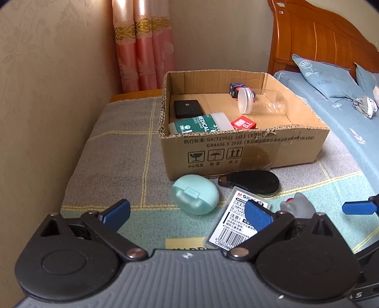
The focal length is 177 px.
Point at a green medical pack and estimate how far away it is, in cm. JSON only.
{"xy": [198, 124], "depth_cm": 23.7}
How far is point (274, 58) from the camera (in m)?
0.97
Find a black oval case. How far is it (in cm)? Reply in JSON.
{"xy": [250, 182], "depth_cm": 22.4}
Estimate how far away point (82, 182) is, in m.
0.24
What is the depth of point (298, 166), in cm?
25.5
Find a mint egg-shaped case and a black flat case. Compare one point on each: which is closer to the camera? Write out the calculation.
Mint egg-shaped case: at (195, 197), depth ≈ 20.1 cm
Black flat case: at (188, 108), depth ≈ 32.2 cm
Comparison: 20.1 < 32.2
Closer: mint egg-shaped case
